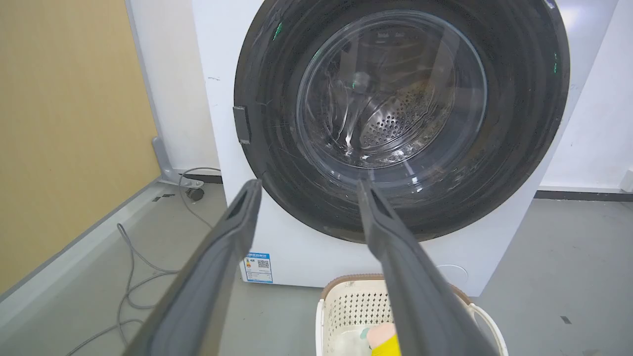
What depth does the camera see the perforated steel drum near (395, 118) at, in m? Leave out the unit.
0.445
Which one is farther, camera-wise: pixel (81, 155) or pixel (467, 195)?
pixel (81, 155)
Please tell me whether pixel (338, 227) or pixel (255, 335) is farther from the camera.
pixel (255, 335)
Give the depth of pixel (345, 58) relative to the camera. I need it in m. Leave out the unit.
0.393
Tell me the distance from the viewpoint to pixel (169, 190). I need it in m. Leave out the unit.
1.106
